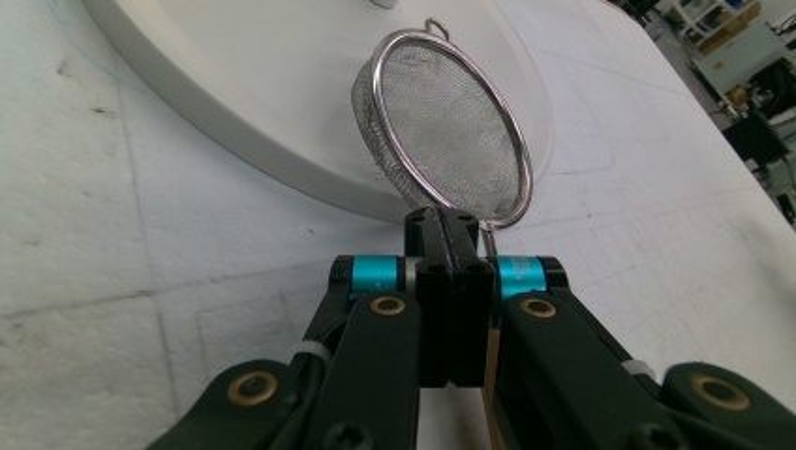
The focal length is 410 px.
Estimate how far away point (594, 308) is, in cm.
17.0
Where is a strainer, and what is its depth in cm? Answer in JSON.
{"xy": [434, 119], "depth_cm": 12.9}
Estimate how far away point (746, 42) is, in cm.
334.4
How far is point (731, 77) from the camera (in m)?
3.388
